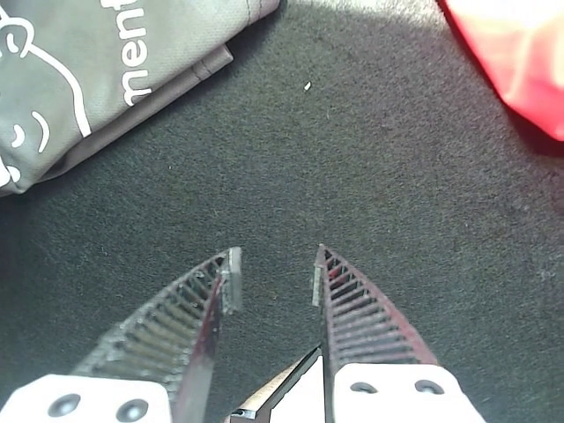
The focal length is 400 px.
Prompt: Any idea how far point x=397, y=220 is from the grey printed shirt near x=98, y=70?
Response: Approximately 165 mm.

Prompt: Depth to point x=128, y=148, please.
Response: The camera is 217 mm from point x=128, y=148.

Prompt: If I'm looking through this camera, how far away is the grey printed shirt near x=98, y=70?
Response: 193 mm, roughly.

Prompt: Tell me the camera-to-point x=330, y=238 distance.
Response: 213 mm, roughly.

